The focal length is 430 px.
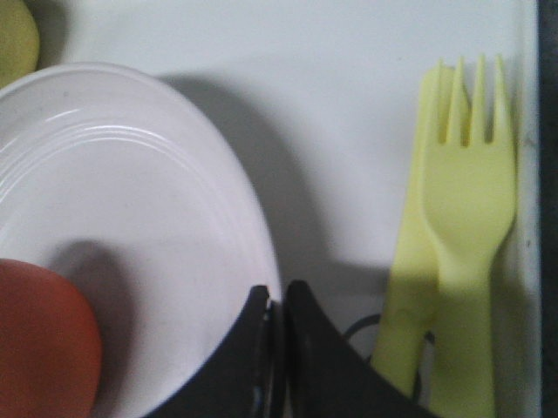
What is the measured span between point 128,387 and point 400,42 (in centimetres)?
15.0

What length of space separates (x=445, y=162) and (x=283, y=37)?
0.278ft

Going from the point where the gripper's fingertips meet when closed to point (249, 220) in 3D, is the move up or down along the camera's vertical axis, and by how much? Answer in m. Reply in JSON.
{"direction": "up", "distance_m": 0.025}

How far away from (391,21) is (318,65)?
0.028 metres

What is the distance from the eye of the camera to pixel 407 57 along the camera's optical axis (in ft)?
0.451

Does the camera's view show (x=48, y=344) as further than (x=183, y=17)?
No

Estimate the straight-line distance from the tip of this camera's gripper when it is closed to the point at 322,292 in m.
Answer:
0.017

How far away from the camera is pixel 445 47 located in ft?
0.435

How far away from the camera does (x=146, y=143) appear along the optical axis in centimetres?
16.3

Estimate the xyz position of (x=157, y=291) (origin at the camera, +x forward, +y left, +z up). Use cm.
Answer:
(15.3, 4.5, -3.3)

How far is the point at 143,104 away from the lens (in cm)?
15.5

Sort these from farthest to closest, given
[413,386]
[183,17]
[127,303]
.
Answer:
[183,17] > [127,303] > [413,386]

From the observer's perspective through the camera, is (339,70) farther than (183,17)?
No

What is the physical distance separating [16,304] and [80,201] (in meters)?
0.052

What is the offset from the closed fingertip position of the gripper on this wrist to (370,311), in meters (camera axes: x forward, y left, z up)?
(0.003, -0.024, 0.000)

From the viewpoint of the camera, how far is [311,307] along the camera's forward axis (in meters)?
0.098

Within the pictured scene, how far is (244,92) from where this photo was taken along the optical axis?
0.168 m

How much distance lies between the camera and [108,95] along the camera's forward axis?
0.527 feet

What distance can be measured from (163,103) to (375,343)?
10.3 centimetres

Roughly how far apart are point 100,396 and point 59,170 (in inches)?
3.59

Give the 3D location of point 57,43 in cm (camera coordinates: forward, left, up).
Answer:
(24.2, 12.6, 8.8)

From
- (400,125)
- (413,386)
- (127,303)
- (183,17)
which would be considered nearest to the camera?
(413,386)

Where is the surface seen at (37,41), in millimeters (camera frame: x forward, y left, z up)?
(243, 138, 89)

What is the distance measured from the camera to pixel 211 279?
14.4 cm

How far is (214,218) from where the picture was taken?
0.147 meters

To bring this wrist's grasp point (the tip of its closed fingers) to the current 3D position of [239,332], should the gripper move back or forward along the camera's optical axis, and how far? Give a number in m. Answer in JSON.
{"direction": "back", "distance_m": 0.029}
